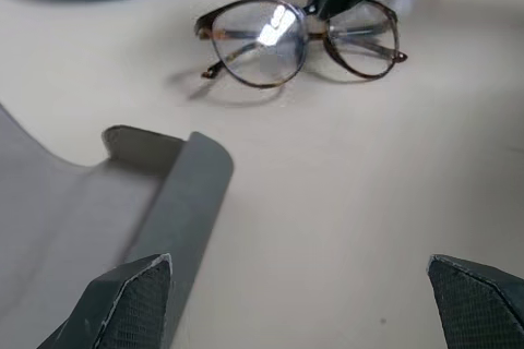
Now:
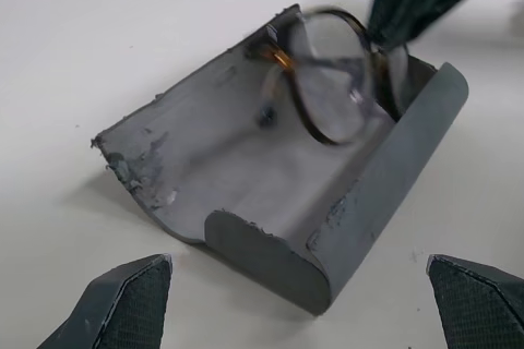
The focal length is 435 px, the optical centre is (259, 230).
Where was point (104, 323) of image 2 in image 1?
on the gripper
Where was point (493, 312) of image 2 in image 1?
on the gripper
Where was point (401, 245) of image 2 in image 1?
out of view
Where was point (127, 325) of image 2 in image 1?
on the gripper
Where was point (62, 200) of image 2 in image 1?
out of view
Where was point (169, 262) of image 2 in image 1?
on the gripper
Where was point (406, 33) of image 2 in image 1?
moved
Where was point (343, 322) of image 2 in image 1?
out of view
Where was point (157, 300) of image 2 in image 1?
on the gripper
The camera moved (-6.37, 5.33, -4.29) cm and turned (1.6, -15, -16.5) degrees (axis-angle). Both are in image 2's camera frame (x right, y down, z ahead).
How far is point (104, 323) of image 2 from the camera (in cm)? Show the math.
Same point in image 1: it moves with the camera, so can't triangulate
Depth by eye ≈ 6.7 cm
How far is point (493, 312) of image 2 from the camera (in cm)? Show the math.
Same point in image 1: it moves with the camera, so can't triangulate
Depth by eye ≈ 7.5 cm
